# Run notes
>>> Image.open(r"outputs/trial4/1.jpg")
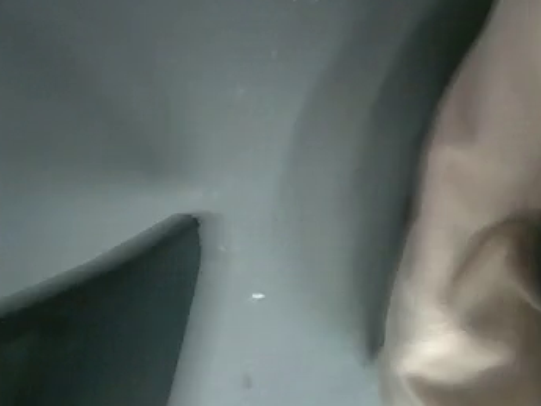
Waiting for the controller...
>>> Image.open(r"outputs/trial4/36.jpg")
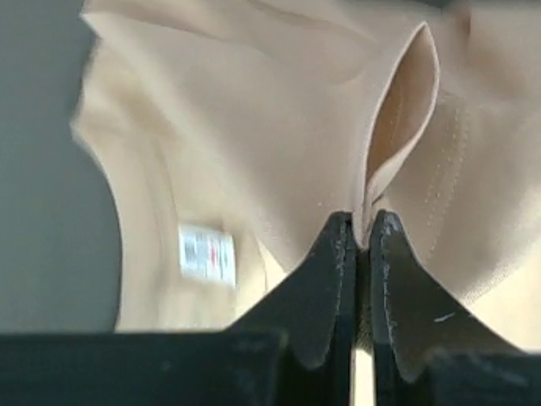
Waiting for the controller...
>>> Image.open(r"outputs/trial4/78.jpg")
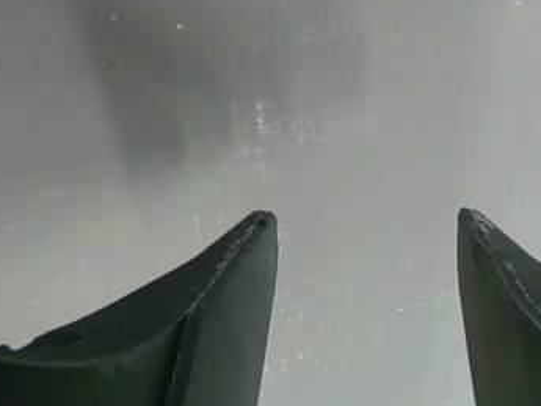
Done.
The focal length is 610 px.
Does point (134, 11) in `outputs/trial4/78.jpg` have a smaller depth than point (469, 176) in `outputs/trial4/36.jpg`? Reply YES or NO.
YES
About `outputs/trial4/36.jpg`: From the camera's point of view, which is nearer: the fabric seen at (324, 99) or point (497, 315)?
fabric seen at (324, 99)
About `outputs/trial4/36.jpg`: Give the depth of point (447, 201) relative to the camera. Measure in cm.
23.4
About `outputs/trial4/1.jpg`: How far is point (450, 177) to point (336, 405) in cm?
20.3
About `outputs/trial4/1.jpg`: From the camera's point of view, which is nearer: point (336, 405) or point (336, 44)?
point (336, 44)
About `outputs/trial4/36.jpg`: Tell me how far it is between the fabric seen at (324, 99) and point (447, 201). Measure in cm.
6.3
